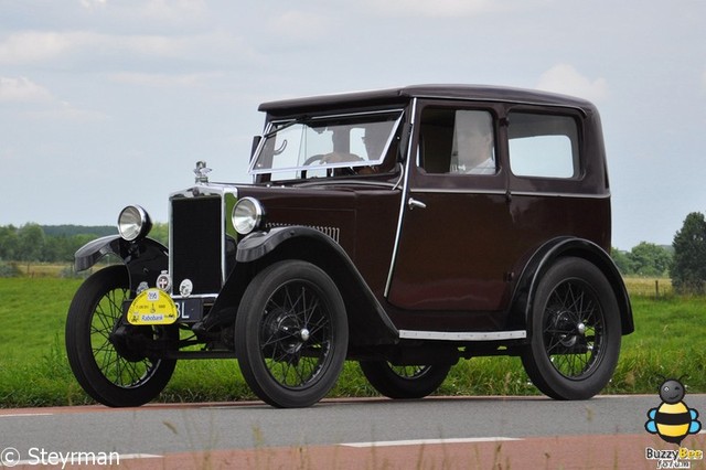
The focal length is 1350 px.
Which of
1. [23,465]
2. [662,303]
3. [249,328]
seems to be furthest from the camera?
[662,303]

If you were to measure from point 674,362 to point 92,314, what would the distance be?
634 centimetres

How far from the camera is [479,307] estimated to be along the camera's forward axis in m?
10.9

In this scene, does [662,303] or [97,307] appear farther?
[662,303]

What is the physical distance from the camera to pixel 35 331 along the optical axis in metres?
41.6

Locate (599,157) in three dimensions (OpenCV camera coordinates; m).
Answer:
(2.21, -0.70, 12.06)

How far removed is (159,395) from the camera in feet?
37.1

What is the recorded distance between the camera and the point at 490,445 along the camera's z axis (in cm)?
682

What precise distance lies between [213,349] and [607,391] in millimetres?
4407

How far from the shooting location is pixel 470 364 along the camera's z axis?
12859mm

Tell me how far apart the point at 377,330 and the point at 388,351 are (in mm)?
644

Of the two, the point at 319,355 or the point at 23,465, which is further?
the point at 319,355

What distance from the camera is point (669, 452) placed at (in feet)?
21.4

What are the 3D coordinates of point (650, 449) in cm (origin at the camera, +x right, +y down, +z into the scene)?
(147, 106, 665)

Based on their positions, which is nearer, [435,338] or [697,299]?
[435,338]

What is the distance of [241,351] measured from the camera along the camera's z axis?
8852mm

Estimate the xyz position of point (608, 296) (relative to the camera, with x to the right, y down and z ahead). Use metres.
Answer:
(2.15, 0.52, 11.34)

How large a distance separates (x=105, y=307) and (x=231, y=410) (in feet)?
6.24

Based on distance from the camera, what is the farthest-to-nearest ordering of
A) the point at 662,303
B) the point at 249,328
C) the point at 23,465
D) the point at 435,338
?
1. the point at 662,303
2. the point at 435,338
3. the point at 249,328
4. the point at 23,465

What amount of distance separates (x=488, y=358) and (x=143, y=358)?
395cm

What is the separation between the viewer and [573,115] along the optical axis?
39.5 feet

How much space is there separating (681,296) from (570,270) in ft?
120

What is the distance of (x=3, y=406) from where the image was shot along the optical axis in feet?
37.6
